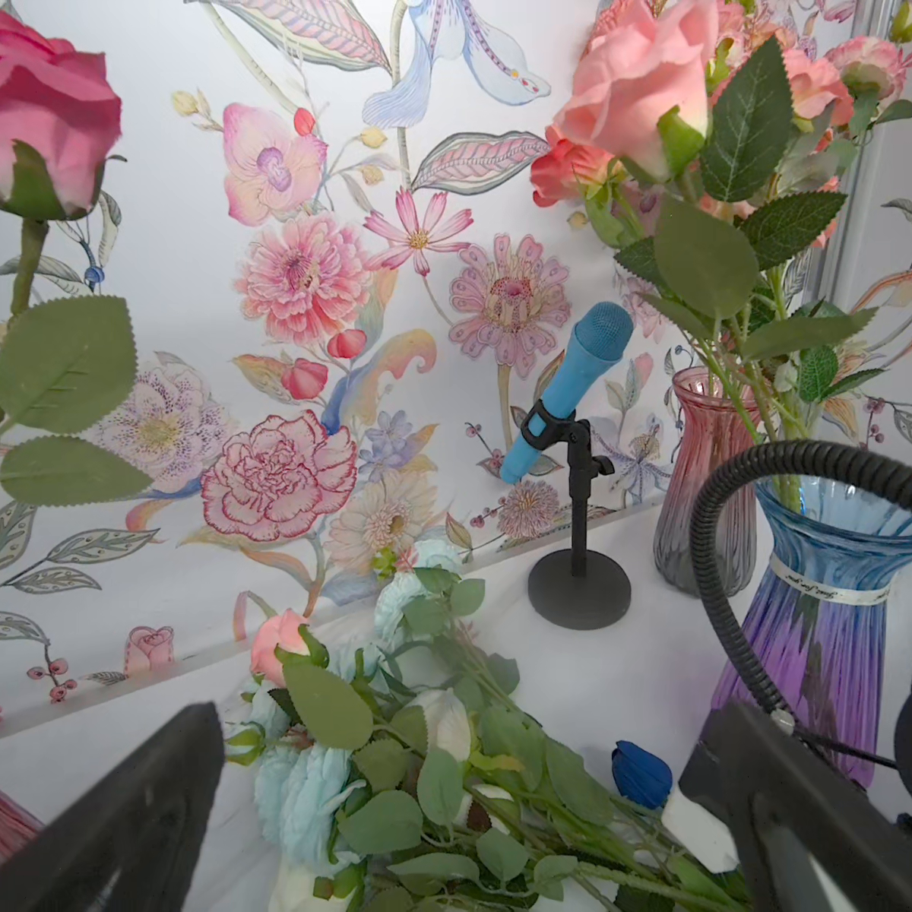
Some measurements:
The side-to-side move that centers the gripper on the long leafy green flower stem at 33,229 is 16.0 centimetres to the left.
Aiming the tool tip at the blue bud at 641,774 without moving forward requires 12.0 centimetres to the right and 26.6 centimetres down.
The approach depth from the fingertips to the blue microphone at 606,327 is about 36.1 centimetres.
